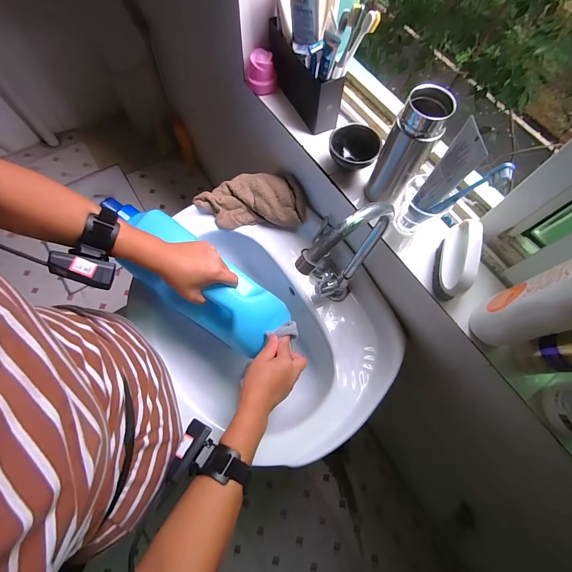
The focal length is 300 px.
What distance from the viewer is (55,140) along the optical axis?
4.662 feet

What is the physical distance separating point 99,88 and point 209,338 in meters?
1.349

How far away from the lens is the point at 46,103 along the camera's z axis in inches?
50.73

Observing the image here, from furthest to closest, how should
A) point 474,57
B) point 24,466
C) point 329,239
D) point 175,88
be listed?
point 474,57
point 175,88
point 329,239
point 24,466

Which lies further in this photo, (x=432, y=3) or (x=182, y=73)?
(x=432, y=3)

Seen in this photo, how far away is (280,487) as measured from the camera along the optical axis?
1196 mm

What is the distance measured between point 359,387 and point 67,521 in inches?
17.83

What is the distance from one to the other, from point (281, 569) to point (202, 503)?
3.593ft

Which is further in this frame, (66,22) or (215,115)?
(215,115)

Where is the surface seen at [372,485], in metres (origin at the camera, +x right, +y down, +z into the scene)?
(0.336, 0.772, 1.146)

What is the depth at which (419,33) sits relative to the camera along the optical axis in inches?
83.34

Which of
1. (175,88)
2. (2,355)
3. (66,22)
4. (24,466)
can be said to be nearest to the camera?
(24,466)

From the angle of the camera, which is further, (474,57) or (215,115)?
(474,57)

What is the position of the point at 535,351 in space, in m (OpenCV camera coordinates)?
(0.339, 0.088, 0.404)

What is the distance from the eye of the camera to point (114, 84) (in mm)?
1277

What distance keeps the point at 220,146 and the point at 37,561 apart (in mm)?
1638

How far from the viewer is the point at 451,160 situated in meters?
0.361

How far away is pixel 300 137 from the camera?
1.837 feet

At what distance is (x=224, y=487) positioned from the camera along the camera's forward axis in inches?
13.65

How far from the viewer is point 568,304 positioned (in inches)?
11.99

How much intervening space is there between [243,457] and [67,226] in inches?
13.78

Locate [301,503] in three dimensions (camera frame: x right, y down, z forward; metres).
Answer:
(0.059, 0.846, 1.150)

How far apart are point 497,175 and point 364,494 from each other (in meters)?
1.245
